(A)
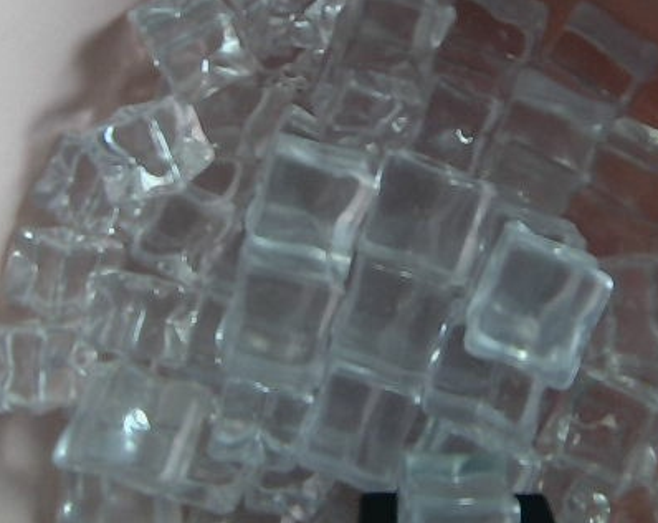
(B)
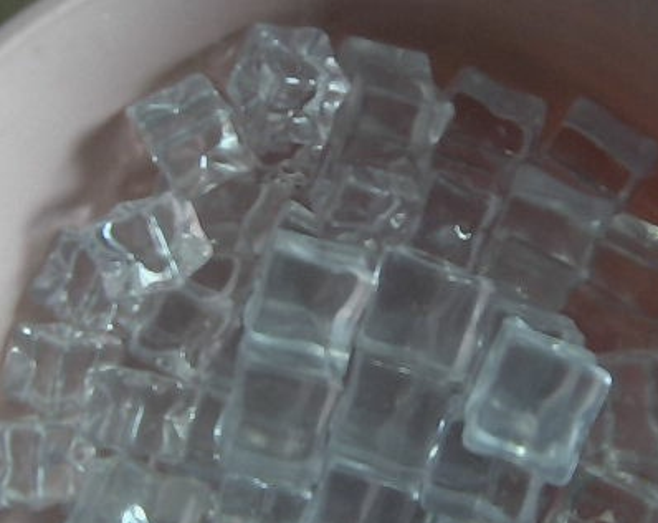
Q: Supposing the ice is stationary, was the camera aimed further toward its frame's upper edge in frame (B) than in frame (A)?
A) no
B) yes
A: B) yes
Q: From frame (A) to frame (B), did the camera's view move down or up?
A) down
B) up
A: B) up
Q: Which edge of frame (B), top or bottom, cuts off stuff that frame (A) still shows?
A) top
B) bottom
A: B) bottom
